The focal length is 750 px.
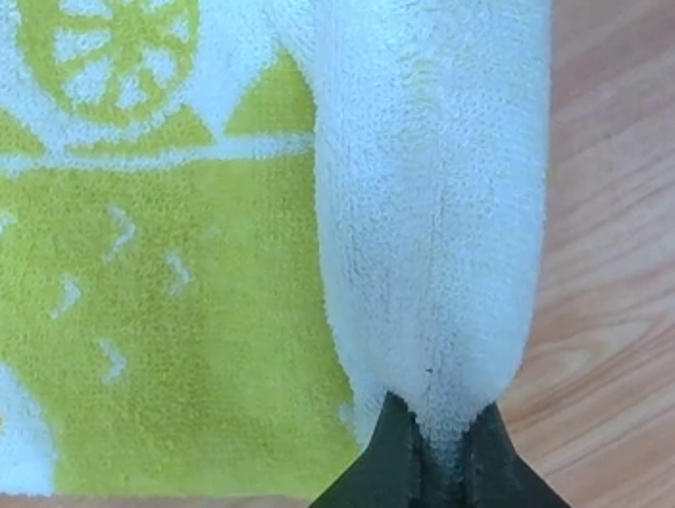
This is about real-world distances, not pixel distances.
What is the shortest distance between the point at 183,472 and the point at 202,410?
1.5 centimetres

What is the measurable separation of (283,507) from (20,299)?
7.3cm

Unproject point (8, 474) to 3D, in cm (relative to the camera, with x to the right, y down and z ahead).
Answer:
(-6.9, 4.7, 16.6)

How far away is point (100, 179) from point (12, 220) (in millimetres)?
19

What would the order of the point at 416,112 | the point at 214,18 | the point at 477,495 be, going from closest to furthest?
the point at 477,495, the point at 416,112, the point at 214,18

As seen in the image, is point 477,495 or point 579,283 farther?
point 579,283

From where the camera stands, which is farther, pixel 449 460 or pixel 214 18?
pixel 214 18

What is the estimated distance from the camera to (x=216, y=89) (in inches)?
6.01

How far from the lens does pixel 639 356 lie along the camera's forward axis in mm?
161

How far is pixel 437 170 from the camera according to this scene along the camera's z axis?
0.12 metres

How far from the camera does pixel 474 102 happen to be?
0.402 ft

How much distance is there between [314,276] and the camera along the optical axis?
154 millimetres

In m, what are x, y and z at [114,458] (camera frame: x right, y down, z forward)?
(-0.046, 0.043, 0.163)

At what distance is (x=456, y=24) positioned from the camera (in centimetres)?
12.2

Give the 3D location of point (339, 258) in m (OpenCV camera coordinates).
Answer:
(0.001, 0.001, 0.135)

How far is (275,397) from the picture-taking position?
15.8cm

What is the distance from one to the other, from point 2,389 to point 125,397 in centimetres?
2.5

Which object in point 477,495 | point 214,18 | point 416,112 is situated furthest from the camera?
point 214,18

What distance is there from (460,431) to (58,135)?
0.10 metres

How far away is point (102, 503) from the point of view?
183 millimetres

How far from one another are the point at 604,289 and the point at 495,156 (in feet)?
0.18

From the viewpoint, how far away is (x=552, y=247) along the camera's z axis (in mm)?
161
